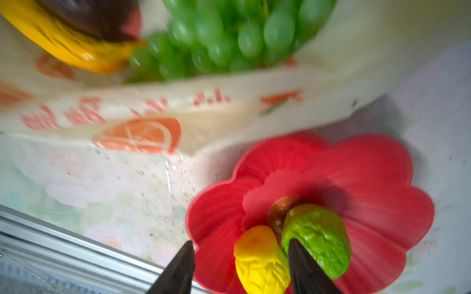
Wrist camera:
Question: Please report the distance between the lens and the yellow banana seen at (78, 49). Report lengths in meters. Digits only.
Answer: 0.127

